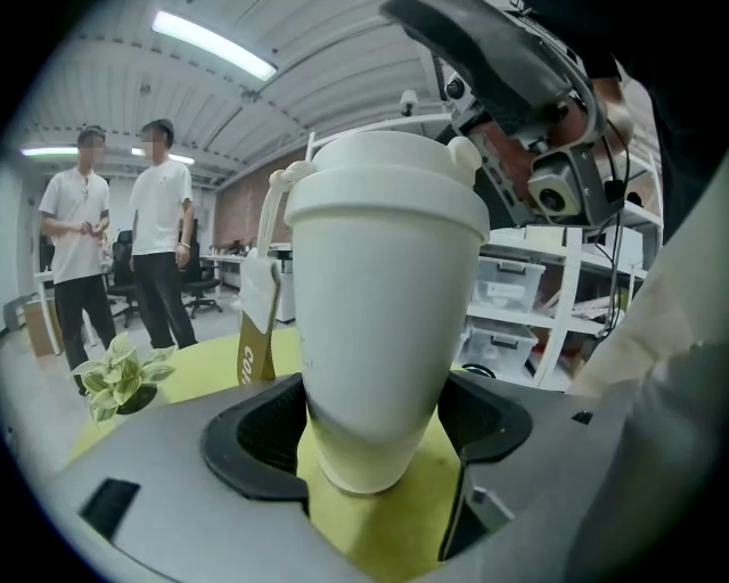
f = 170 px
Prompt: distance from camera to pixel [246, 228]?
Response: It's roughly 2.91 m from the lens.

Prompt: What's the distance to pixel [514, 260] from the camera position?
Response: Pixel [514, 260] sits about 0.85 m away.

Prompt: Tell me how far into the scene pixel [291, 353] sits, measured from the camera.
Response: About 0.26 m.

Prompt: checking depth order, pixel [302, 140] or pixel [483, 315] nearer the camera?
Response: Pretty sure it's pixel [483, 315].

